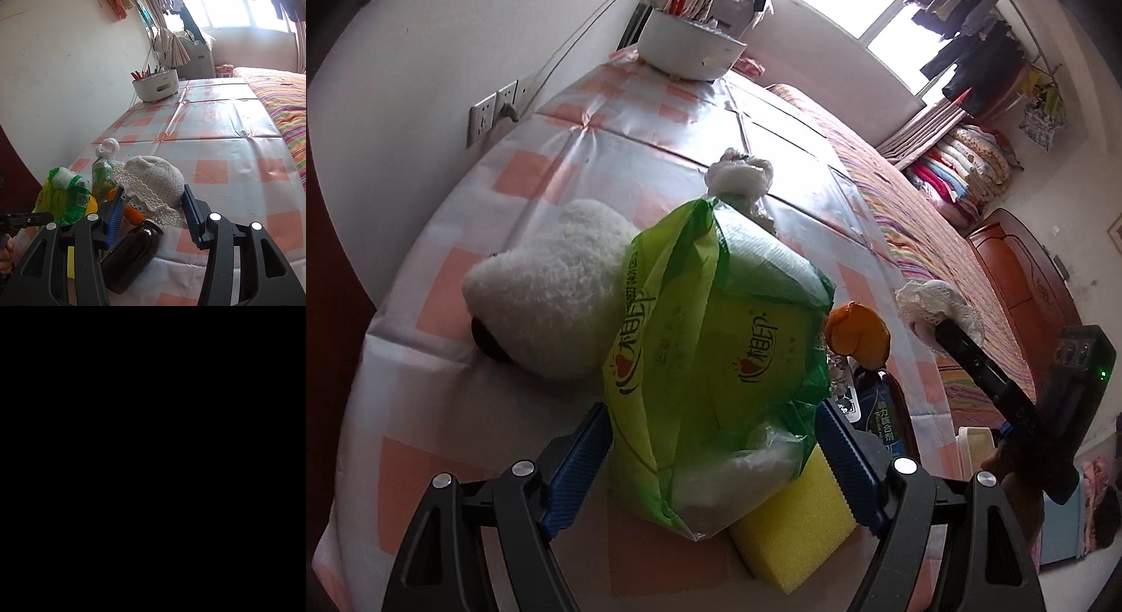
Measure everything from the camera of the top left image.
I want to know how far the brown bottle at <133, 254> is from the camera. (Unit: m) The camera is 0.119 meters from the brown bottle at <133, 254>.
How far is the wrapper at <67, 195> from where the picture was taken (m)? Estimated at 0.178 meters.
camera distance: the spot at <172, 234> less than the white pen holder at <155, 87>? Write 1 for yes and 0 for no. 1
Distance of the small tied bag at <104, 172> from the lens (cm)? 24.3 centimeters or so.
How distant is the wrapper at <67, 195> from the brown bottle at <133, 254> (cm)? They're about 12.6 centimeters apart.
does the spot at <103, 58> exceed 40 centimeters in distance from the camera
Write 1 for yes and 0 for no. 1
